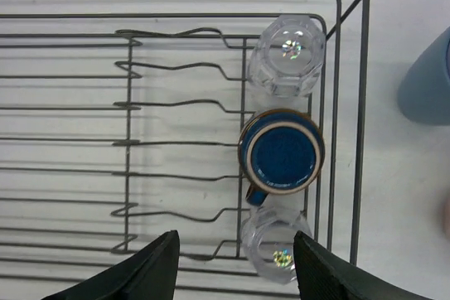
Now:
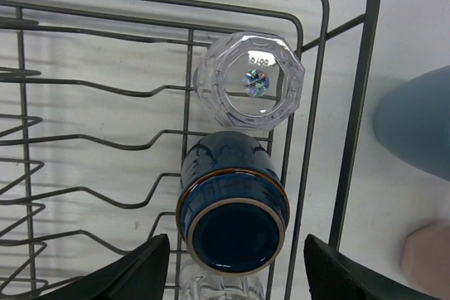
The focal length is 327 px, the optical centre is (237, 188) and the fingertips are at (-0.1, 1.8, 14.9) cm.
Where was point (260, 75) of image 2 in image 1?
[294, 43]
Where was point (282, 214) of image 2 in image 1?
[316, 138]
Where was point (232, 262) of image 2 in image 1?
[282, 180]
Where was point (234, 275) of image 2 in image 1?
[283, 194]
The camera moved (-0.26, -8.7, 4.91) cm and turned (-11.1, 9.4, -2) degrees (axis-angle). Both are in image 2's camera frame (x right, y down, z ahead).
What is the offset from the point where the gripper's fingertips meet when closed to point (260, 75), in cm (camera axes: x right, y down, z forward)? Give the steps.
Same point in image 1: (294, 43)
Lens distortion: small
Without the rotation = (294, 43) rotated by (11.1, -9.4, 2) degrees = (250, -36)
Shift in y = -36 − 75 = -111 px
Pixels from centre = -36 − 188 = -224 px
Depth = (focal length × move down − pixels from centre × move ahead) ÷ shift = (327 × (-8.7) − (-224) × 4.91) ÷ (-111) = (-2844.9 − (-1099.84)) ÷ (-111) = -1745.06 ÷ (-111) = 15.7 cm
Right of the camera = (x − centre x) × depth ÷ focal length = (260 − 237) × 15.7 ÷ 327 = 1.1 cm
Down from the camera = (y − centre y) × depth ÷ focal length = (75 − 188) × 15.7 ÷ 327 = -5.4 cm
From the fingertips = (right, down, depth) − fingertips = (1.1, -5.4, 15.7) − (-0.1, 1.8, 14.9) = (1.2, -7.2, 0.8) cm
Between the fingers? no
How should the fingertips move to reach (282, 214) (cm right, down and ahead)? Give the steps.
Same point in image 1: (316, 138)
Lens distortion: small
Without the rotation = (316, 138) rotated by (11.1, -9.4, 2) degrees = (266, 74)
Shift in y = 74 − 214 = -140 px
Pixels from centre = 74 − 188 = -114 px
Depth = (focal length × move down − pixels from centre × move ahead) ÷ shift = (327 × (-8.7) − (-114) × 4.91) ÷ (-140) = (-2844.9 − (-559.74)) ÷ (-140) = -2285.16 ÷ (-140) = 16.3 cm
Right of the camera = (x − centre x) × depth ÷ focal length = (282 − 237) × 16.3 ÷ 327 = 2.2 cm
Down from the camera = (y − centre y) × depth ÷ focal length = (214 − 188) × 16.3 ÷ 327 = 1.3 cm
From the fingertips = (right, down, depth) − fingertips = (2.2, 1.3, 16.3) − (-0.1, 1.8, 14.9) = (2.3, -0.5, 1.4) cm
Between the fingers? maybe
